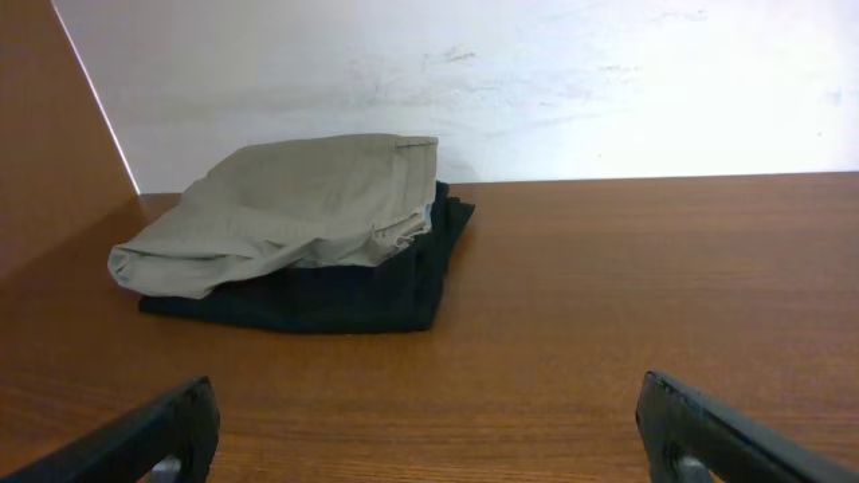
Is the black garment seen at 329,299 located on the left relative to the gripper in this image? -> Yes.
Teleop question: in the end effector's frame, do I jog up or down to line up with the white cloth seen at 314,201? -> Down.
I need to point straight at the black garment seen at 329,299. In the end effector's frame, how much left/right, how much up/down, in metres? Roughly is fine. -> Left 0.08 metres, down 0.13 metres.
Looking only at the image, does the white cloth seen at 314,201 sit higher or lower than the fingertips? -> Higher.
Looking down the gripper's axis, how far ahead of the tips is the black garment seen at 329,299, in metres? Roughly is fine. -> Approximately 0.23 metres.
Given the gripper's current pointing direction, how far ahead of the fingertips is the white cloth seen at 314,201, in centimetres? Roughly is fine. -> Approximately 35 centimetres.
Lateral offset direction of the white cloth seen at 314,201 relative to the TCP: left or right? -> Left.
